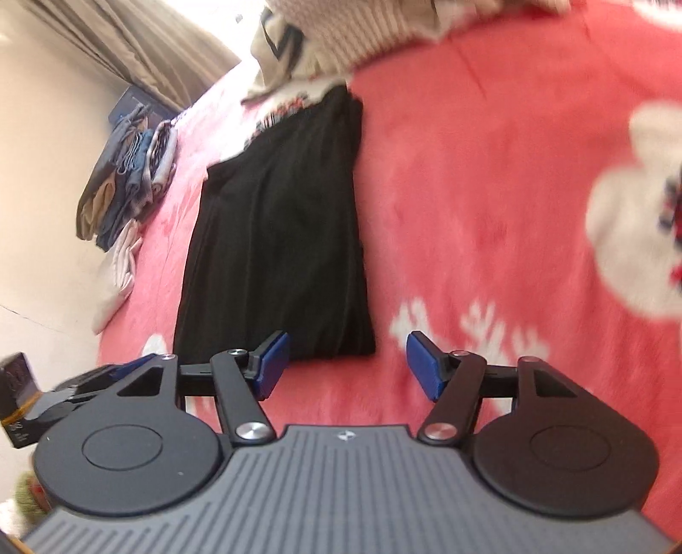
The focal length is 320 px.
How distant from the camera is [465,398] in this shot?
69 mm

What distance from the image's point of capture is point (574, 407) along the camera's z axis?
57 millimetres

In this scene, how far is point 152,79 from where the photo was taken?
1.298 meters

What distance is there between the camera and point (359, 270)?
8.66 inches

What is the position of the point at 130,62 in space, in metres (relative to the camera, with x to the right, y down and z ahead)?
(-1.193, -1.149, 1.146)

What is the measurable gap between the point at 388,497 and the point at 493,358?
0.151m

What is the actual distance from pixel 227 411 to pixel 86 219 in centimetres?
71.4

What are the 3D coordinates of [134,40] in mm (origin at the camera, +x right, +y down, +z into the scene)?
(-1160, -1257, 1078)

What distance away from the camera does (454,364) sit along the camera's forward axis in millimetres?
95

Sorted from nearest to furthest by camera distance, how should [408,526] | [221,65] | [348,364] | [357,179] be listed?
[408,526] → [348,364] → [357,179] → [221,65]

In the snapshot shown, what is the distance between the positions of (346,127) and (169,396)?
11.62 inches

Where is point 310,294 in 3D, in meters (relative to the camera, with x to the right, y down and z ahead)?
(-0.028, 0.017, 0.240)

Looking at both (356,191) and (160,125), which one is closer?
(356,191)

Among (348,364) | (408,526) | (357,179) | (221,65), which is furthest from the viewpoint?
(221,65)

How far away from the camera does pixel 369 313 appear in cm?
21.6

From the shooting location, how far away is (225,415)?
62 millimetres

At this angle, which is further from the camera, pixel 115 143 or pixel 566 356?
pixel 115 143

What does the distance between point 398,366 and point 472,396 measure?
13.0cm

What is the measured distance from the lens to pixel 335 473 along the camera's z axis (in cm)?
4.7

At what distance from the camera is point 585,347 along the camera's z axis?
14.0cm

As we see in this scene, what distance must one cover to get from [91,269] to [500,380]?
5.271 feet

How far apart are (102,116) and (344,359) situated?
1991 mm

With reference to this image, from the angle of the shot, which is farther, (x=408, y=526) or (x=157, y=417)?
(x=157, y=417)
